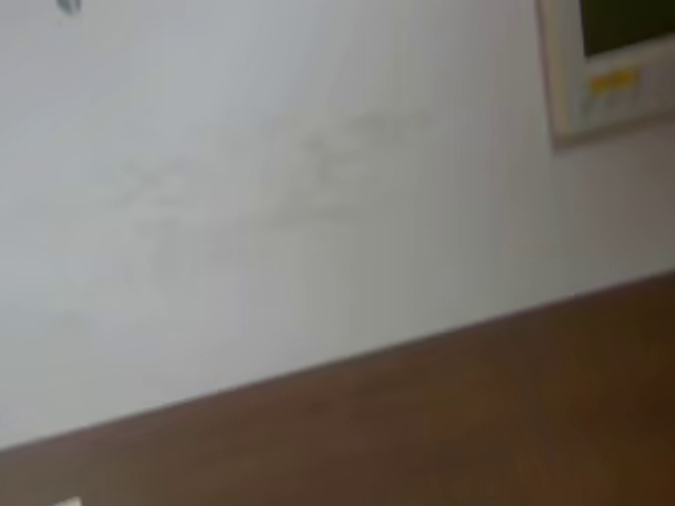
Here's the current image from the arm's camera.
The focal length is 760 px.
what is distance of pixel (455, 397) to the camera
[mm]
Approx. 552 millimetres.
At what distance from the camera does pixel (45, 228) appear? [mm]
Approx. 570 millimetres.
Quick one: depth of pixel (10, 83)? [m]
Approx. 0.536 metres.
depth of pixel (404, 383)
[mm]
Approx. 586 millimetres.
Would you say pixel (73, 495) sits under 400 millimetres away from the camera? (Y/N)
N.
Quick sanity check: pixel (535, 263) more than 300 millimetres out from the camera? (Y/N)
Y.
